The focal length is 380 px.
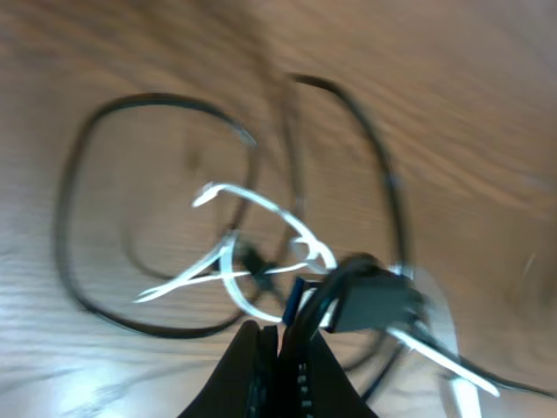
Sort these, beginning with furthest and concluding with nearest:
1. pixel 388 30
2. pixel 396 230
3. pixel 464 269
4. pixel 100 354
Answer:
pixel 464 269, pixel 396 230, pixel 388 30, pixel 100 354

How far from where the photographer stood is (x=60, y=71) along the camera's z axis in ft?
0.710

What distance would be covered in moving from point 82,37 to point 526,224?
0.557 metres

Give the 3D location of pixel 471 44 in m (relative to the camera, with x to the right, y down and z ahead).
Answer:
(0.208, -0.177, 0.402)

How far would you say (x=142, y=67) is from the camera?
0.238 m

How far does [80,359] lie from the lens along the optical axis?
0.799ft

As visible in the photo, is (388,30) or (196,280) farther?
(388,30)

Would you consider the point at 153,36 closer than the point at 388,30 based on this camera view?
Yes

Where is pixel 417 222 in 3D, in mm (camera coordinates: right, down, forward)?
(145, 14, 394)

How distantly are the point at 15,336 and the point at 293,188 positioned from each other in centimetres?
21.1

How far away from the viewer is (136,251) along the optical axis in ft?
0.827

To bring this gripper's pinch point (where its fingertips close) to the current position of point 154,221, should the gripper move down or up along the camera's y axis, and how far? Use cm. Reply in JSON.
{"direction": "up", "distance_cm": 2.6}

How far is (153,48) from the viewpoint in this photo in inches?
9.46

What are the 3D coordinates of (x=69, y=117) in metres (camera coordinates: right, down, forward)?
(-0.124, -0.054, 0.222)

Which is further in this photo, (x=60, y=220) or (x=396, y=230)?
(x=396, y=230)

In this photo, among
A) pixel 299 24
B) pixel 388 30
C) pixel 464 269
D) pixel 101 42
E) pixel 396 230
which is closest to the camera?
pixel 101 42

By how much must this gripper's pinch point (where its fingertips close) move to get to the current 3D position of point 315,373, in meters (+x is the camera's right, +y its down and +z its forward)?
(0.007, -0.005, -0.029)

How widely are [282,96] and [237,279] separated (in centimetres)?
14.6

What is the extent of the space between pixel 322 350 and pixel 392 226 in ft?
1.044

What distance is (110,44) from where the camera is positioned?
0.747 feet

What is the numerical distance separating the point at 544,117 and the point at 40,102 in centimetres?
57.5

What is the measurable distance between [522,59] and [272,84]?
1.177ft

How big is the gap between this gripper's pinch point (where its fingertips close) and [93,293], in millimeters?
190

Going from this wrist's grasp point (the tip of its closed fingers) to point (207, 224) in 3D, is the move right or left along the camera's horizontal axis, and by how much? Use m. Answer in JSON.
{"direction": "left", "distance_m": 0.051}

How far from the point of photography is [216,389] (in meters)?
0.061

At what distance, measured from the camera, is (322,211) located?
327mm

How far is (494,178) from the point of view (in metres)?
0.458
